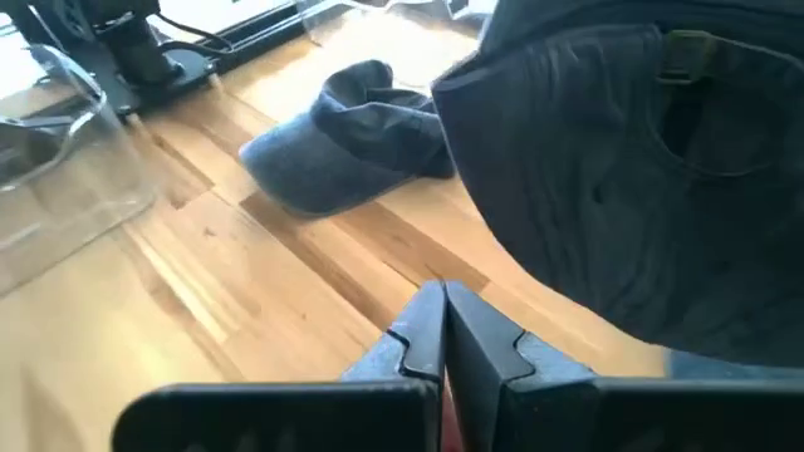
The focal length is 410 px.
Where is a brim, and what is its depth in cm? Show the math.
Pixel: (303, 168)
Opposite edges: (299, 213), (337, 145)
Apparent size = sqrt((337 - 299)^2 + (213 - 145)^2) = 78 px
Physical size: about 7.0 cm
Depth = focal length * physical size / apparent size = 410 * 7.0 / 78 = 36.8 cm
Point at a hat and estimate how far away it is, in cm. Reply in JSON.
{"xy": [358, 145], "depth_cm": 36.3}
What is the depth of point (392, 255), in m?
0.340
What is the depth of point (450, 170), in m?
0.388
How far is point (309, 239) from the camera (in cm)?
35.5
